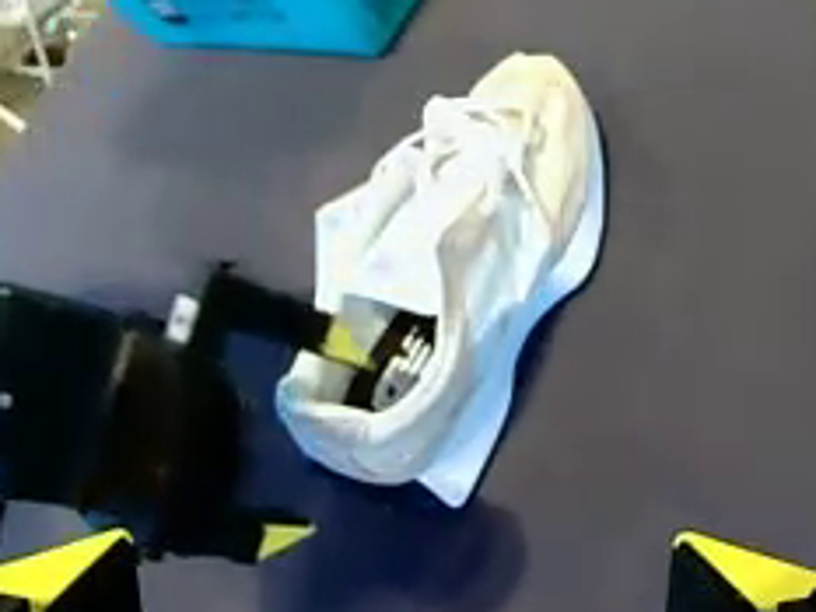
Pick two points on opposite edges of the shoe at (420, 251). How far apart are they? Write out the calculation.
True span ≈ 13.0 cm
Edge pixels: (331, 203), (540, 317)
Apparent span = √((540 − 331)² + (317 − 203)²) = 238 px
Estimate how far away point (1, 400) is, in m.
0.211
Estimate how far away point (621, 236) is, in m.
0.430
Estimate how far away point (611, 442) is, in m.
0.381
